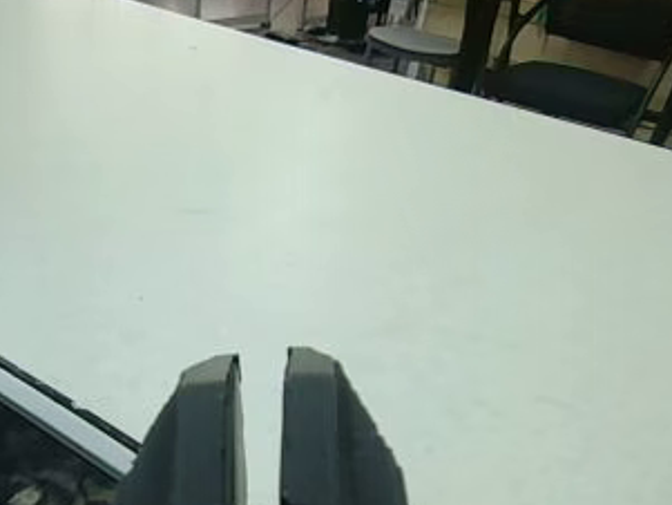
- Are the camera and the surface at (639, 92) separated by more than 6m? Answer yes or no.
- no
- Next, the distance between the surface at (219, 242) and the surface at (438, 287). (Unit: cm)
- approx. 10.9cm
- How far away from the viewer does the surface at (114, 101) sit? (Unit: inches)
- approx. 20.2in
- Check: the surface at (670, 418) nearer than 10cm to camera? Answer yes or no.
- no
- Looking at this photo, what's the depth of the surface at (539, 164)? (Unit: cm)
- approx. 50.8cm
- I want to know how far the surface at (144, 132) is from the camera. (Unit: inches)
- approx. 18.3in
